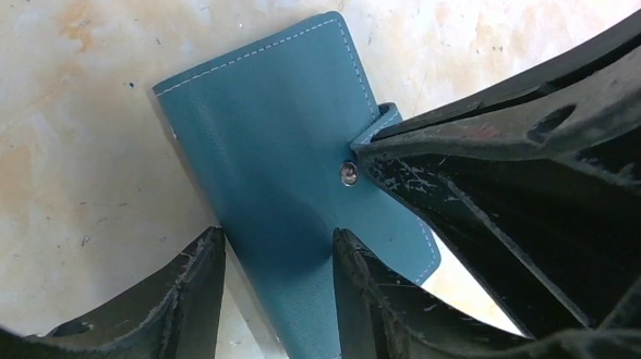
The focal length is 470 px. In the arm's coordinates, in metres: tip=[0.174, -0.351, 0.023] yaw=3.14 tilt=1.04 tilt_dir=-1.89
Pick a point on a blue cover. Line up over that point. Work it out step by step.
Blue cover: at (273, 109)
Where the gripper would land: (274, 240)
Offset right in the picture ~ -0.003 m
Offset up in the picture ~ 0.041 m
Picture right, in the arm's axes = (cos(yaw), sin(yaw)) = (cos(3.14), sin(3.14)) = (-1.000, 0.002)
Picture up, in the arm's axes = (-sin(yaw), cos(yaw)) = (-0.002, -1.000)
Move = offset right * picture right + offset up * picture up = -0.003 * (-1.000, 0.002) + 0.041 * (-0.002, -1.000) = (0.003, -0.041) m
New position = tip + move = (0.174, -0.351) + (0.003, -0.041) = (0.177, -0.392) m
Length of the move = sqrt(0.003**2 + (-0.041)**2) = 0.041 m
Already lined up (within 0.02 m)? 0.041 >= 0.02, so no
